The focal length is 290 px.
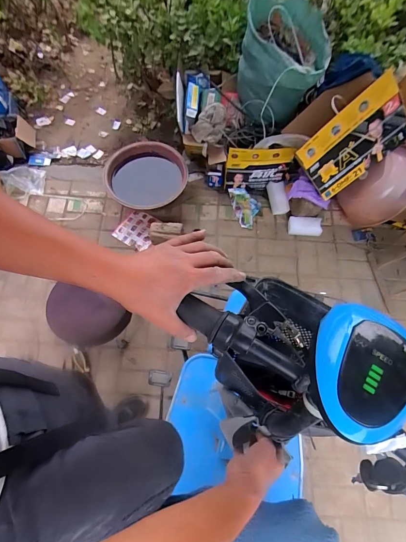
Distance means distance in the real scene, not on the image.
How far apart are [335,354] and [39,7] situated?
2.82 m

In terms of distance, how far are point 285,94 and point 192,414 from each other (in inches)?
52.10

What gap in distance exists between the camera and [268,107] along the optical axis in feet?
4.57

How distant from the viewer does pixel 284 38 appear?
1336mm

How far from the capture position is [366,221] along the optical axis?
1425 millimetres

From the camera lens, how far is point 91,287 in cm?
31.6

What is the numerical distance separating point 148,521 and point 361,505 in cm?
109.8

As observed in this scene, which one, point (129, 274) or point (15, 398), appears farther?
point (15, 398)

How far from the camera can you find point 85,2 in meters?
1.77

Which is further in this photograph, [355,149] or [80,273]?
[355,149]

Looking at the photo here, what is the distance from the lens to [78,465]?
0.42 m

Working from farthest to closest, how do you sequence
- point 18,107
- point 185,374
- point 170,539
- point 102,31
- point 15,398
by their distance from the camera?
point 18,107 > point 102,31 > point 185,374 > point 15,398 > point 170,539

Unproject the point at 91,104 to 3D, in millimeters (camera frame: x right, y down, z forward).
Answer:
(-666, -959, 1947)

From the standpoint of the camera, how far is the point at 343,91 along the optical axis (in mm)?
1330

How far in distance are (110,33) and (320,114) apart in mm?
1124

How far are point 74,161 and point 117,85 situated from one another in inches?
25.98

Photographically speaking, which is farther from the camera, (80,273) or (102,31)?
(102,31)

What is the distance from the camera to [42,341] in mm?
1305

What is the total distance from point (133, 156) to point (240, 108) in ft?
1.95

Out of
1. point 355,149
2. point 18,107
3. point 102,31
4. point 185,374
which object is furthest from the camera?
point 18,107

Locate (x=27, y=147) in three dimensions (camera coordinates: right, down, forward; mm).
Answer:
(-949, -635, 1721)

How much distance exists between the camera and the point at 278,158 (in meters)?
1.44

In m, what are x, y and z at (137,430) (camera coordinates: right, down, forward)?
(-0.124, 0.304, 0.506)
